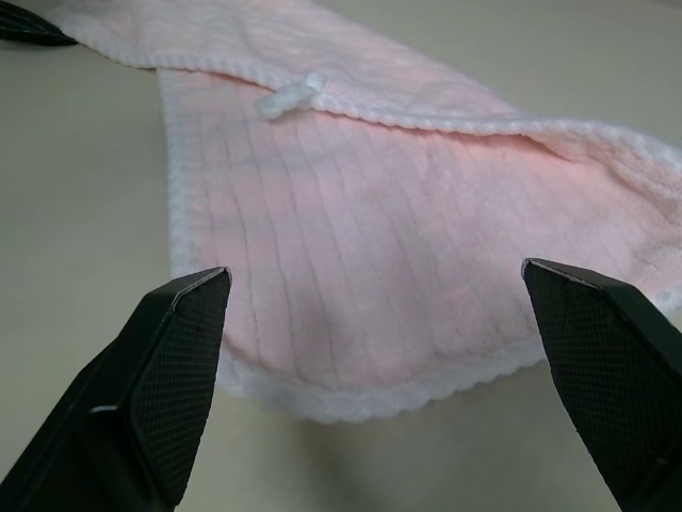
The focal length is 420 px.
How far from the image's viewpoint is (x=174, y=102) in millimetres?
239

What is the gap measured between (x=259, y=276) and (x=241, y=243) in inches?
0.76

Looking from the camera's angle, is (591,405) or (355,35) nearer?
(591,405)

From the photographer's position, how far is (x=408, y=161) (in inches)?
8.22

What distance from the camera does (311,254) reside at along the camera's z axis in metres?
0.170

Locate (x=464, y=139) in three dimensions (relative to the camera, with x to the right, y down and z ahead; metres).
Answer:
(0.067, -0.061, 0.220)

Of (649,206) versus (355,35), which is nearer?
(649,206)

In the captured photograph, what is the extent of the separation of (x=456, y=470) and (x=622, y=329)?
0.240ft

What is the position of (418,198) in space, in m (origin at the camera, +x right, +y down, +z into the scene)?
(0.037, -0.026, 0.191)

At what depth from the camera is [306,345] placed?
0.146 meters

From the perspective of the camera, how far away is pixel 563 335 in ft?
0.276

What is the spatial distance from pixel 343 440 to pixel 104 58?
28.8cm

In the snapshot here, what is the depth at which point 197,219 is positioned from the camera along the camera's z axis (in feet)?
0.597

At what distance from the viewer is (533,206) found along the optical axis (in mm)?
189

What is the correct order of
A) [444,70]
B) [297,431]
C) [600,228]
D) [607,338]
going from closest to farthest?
[607,338] → [297,431] → [600,228] → [444,70]

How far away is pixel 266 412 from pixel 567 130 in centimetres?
19.0

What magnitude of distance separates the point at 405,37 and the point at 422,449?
0.916ft

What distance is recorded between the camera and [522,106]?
24.0 centimetres

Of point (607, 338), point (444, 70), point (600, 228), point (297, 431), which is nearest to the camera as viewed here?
point (607, 338)

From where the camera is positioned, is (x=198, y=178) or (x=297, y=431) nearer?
(x=297, y=431)

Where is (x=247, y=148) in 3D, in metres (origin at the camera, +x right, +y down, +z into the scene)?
(-0.044, -0.053, 0.211)

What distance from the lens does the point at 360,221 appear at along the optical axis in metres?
0.181

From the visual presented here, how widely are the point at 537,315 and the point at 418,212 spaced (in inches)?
3.78
